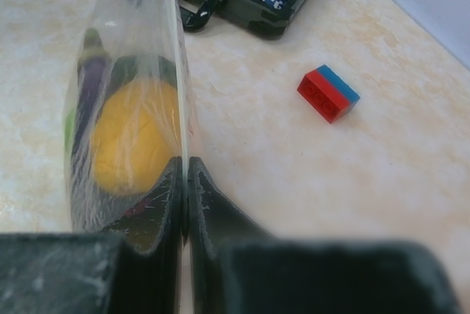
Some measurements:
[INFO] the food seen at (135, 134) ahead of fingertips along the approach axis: 2 in
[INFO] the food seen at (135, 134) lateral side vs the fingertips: left
